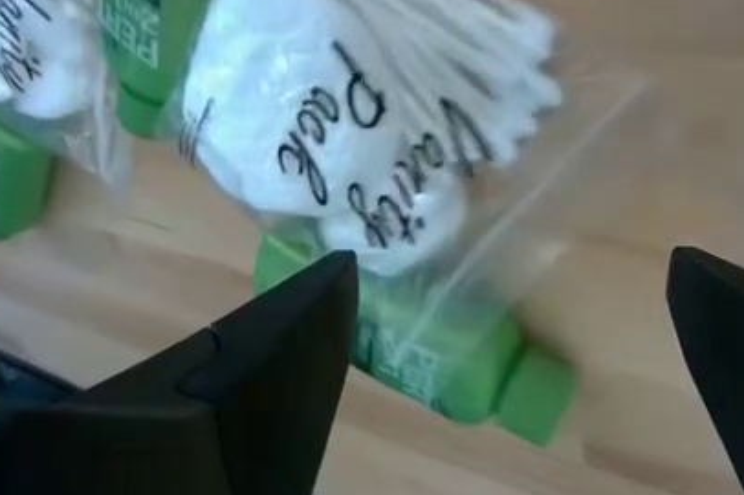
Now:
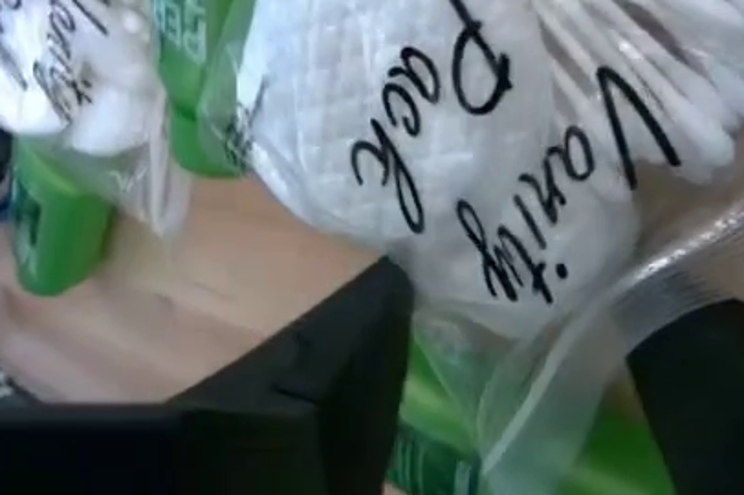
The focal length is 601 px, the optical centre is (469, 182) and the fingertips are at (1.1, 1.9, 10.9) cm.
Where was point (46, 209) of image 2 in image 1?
out of view
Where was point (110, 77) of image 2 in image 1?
[55, 55]
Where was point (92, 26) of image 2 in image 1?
[37, 14]
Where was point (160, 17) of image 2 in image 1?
[113, 27]
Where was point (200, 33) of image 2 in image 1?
[153, 48]
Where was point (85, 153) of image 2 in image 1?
[33, 116]
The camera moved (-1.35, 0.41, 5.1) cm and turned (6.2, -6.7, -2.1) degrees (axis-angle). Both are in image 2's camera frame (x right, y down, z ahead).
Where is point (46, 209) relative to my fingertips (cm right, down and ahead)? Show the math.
In image 1: out of view, so can't triangulate
Depth by eye ~ 19.7 cm
Right of the camera = (x - centre x) * depth / focal length = (46 - 469) * 19.7 / 601 = -13.9 cm
Down from the camera = (y - centre y) * depth / focal length = (209 - 182) * 19.7 / 601 = 0.9 cm
Offset = (right, down, depth) - fingertips = (-13.9, 0.9, 19.7) - (1.1, 1.9, 10.9) = (-15.0, -1.0, 8.8) cm
Between the fingers? no
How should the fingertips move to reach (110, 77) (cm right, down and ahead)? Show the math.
In image 1: (55, 55)
Lens distortion: small
Without the rotation = (55, 55) rotated by (-6.2, 6.7, 2.1) degrees = (160, 115)
Shift in x = 160 - 110 = 50 px
Pixels from centre = 160 - 469 = -309 px
Depth = (focal length * move right - pixels from centre * move ahead) / shift = (601 * (-1.35) - (-309) * 5.1) / 50 = (-811.35 - (-1575.9)) / 50 = 764.55 / 50 = 15.3 cm
Right of the camera = (x - centre x) * depth / focal length = (110 - 469) * 15.3 / 601 = -9.1 cm
Down from the camera = (y - centre y) * depth / focal length = (77 - 182) * 15.3 / 601 = -2.7 cm
Offset = (right, down, depth) - fingertips = (-9.1, -2.7, 15.3) - (1.1, 1.9, 10.9) = (-10.2, -4.6, 4.4) cm
Between the fingers? no
